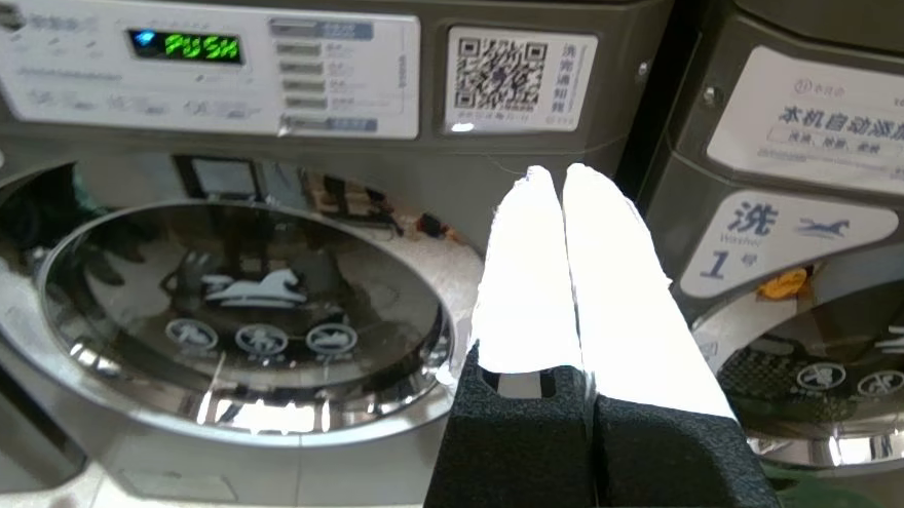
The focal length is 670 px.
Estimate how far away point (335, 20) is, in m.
0.416
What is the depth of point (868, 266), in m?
0.596
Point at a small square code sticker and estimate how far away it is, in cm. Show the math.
Position in the image: (518, 72)
Edges: (449, 79), (587, 86)
Span in pixels = √((587 − 449)² + (86 − 79)²) = 138 px
True span ≈ 9.8 cm
Distance = focal length × true span / span in pixels = 670 × 9.8 / 138 = 47.6 cm
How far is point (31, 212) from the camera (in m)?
0.558
